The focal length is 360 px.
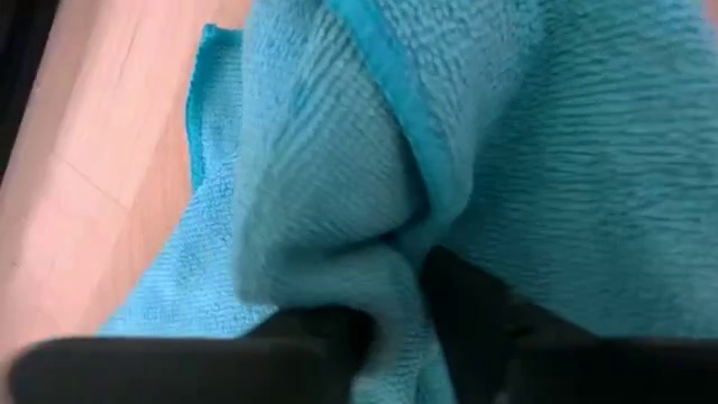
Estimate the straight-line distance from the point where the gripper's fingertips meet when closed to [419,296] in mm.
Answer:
20

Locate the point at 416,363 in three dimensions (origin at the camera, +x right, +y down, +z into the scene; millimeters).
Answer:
(14, 41, 95)

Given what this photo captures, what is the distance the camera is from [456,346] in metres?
0.08

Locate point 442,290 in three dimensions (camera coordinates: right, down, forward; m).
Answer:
(0.019, 0.020, 0.088)

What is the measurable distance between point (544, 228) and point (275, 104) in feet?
0.24

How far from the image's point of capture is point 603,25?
0.267ft

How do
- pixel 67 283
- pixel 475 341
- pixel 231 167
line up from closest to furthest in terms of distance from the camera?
pixel 475 341, pixel 231 167, pixel 67 283

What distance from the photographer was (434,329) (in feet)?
0.32

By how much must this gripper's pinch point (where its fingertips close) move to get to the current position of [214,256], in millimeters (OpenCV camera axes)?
(-60, -2, 14)

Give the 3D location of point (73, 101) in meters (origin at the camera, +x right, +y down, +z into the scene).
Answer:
(-0.115, -0.041, 0.143)

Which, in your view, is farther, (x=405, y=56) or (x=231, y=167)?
(x=231, y=167)

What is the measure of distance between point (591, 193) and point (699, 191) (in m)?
0.02

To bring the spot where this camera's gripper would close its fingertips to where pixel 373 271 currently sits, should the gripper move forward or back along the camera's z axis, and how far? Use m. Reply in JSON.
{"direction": "back", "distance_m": 0.027}

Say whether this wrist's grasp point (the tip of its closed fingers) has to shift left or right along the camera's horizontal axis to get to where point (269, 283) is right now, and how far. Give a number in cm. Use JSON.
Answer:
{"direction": "left", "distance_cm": 3.1}

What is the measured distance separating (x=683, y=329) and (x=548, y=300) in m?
0.03

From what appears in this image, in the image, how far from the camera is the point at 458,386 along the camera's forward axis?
0.266 ft

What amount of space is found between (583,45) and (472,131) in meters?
0.03

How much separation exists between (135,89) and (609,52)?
15.1cm

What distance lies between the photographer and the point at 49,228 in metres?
0.15

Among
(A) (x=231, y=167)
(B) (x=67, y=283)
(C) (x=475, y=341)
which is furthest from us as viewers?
(B) (x=67, y=283)

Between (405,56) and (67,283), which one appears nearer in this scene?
(405,56)

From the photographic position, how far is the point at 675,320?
3.50 inches

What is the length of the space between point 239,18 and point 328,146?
0.07 m

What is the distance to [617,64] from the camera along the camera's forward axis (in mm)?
82

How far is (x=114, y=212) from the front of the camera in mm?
145

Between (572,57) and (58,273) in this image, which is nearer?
(572,57)

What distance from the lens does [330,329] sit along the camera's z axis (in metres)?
0.06
